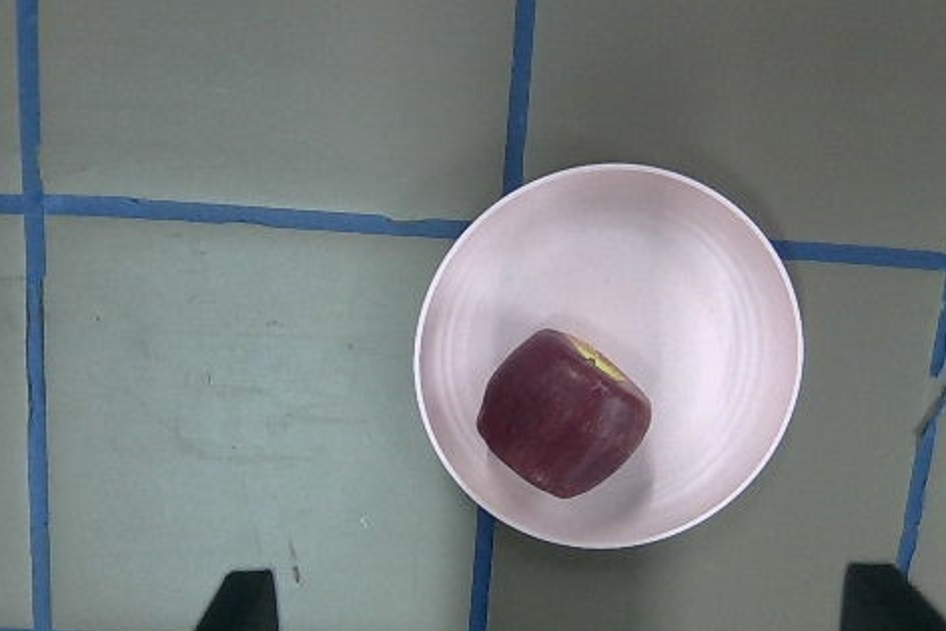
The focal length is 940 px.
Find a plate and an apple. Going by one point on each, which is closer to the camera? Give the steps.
Plate: pixel (636, 259), depth: about 48.4 cm
Apple: pixel (564, 417), depth: about 42.0 cm
Depths: 42.0 < 48.4
Answer: apple
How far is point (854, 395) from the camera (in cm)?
50.8
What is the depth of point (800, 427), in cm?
51.1
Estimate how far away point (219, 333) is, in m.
0.485
